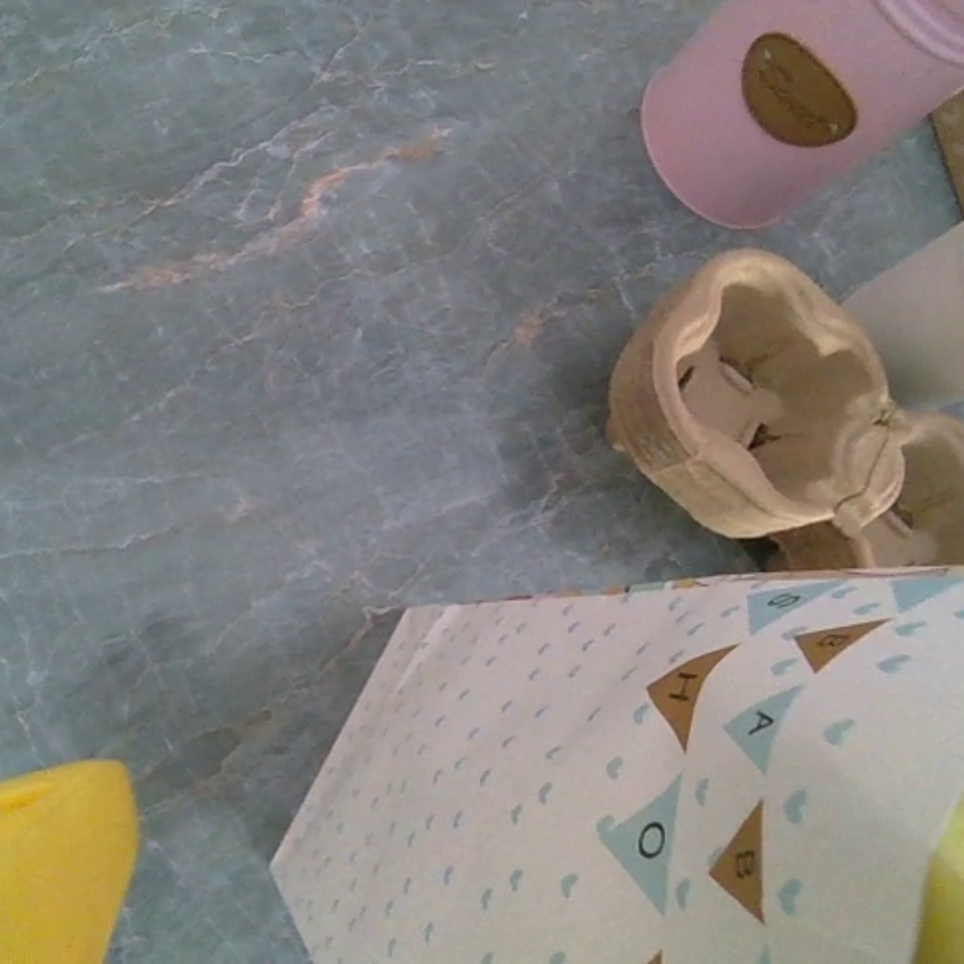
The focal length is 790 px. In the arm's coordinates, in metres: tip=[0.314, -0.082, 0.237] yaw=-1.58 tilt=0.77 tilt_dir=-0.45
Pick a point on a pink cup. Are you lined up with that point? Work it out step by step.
Pink cup: pixel (896, 55)
Where the gripper would land if it went straight down: (230, 704)
Gap right in the picture ≈ 0.227 m
Gap up in the picture ≈ 0.245 m
Picture right, in the arm's axes = (cos(yaw), sin(yaw)) = (cos(-1.58), sin(-1.58)) = (-0.009, -1.000)
Picture up, in the arm's axes = (-sin(yaw), cos(yaw)) = (1.000, -0.009)
Move = gap right × picture right + gap up × picture up = 0.227 × (-0.009, -1.000) + 0.245 × (1.000, -0.009) = (0.243, -0.229) m
Target = tip + move = (0.314, -0.082) + (0.243, -0.229) = (0.557, -0.311) m
Length of the move = √(0.243² + (-0.229)²) = 0.334 m
Lined up (within 0.02 m)? 0.334 ≥ 0.02, so no
